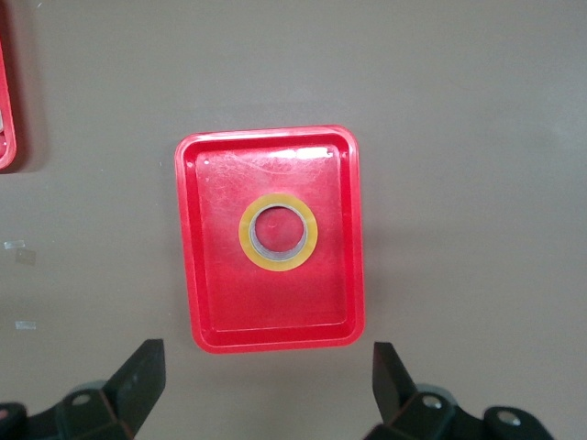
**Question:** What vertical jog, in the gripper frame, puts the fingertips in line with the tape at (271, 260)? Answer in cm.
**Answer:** You'd move 3.7cm down.

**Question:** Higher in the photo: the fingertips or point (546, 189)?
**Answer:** In the photo, point (546, 189) appears higher than the fingertips.

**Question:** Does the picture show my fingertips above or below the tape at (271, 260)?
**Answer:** In the picture, the fingertips are below the tape at (271, 260).

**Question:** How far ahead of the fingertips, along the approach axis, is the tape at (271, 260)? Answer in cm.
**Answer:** 34.4cm from the fingertips.

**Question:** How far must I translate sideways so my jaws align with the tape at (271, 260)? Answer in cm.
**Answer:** My estimate is 2.0cm left.

